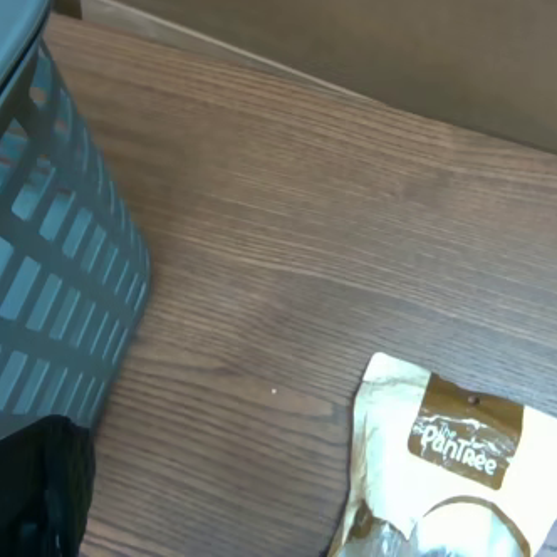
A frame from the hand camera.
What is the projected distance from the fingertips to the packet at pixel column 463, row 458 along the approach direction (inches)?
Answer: 7.6 inches
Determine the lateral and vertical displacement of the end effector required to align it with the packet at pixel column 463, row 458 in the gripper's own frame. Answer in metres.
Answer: right by 0.077 metres and down by 0.206 metres
